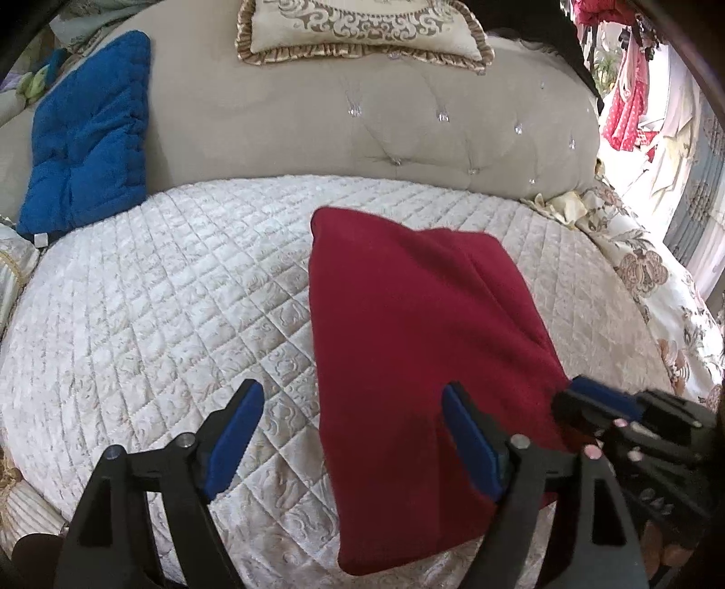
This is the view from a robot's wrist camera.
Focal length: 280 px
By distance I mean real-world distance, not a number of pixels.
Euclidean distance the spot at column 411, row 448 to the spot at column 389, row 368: 5 centimeters
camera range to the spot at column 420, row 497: 11 centimeters
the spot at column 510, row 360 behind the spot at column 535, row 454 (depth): 9 centimeters
